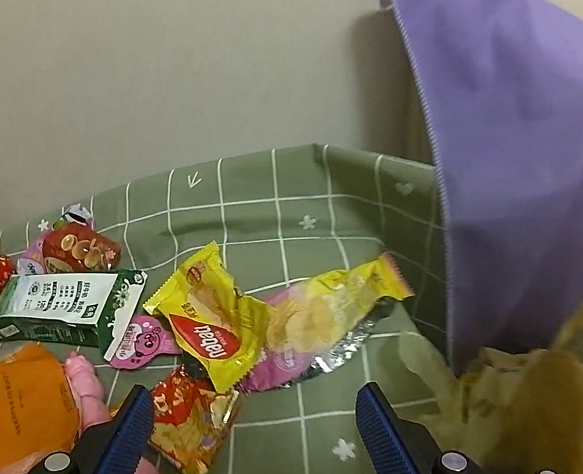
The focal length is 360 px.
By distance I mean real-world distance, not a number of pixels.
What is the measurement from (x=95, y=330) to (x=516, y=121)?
354mm

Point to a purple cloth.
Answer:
[554, 165]

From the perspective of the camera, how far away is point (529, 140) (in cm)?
20.1

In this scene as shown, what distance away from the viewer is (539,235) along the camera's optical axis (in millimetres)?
204

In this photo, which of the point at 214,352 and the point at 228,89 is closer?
the point at 214,352

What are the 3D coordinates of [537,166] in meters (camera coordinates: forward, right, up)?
(0.197, 0.165, 0.055)

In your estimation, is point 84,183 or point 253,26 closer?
point 253,26

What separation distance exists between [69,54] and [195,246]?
23.5cm

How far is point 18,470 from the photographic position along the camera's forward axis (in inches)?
5.12

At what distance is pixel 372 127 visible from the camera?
0.324 m

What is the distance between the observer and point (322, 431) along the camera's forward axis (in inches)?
7.55

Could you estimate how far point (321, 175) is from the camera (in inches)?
11.60

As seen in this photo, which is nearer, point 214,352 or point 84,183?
point 214,352

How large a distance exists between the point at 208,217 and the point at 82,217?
0.462ft

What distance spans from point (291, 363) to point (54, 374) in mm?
173

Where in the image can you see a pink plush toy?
[82,374]

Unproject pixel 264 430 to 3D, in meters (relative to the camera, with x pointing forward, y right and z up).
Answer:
(0.196, -0.015, -0.118)

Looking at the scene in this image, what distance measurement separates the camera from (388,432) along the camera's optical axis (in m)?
0.083

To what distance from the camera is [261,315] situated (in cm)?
24.3
